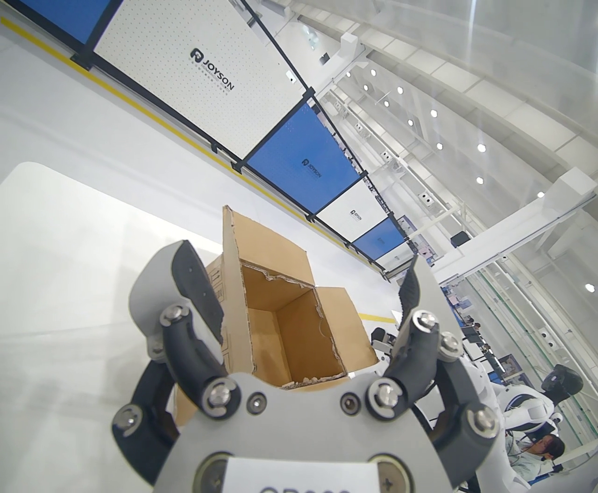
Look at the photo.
- Find the depth of the box at (290, 323). Measure in centimetres. Roughly is fine. Say it as you would aloud.
- Sixty-three centimetres.
- What's the spatial distance between the point at (80, 362) and the point at (450, 57), in centimetres? Roughly is fine. Say it as you would aloud.
- Seven hundred twenty-five centimetres.
- Say whether the point at (248, 160) sits closer to the lens than the point at (60, 315) does.
- No.
- Say how much deeper the point at (450, 57) sits than the point at (221, 117). Measure in centimetres. Roughly is fine. Say it as you would aloud.
- Two hundred sixty-two centimetres.
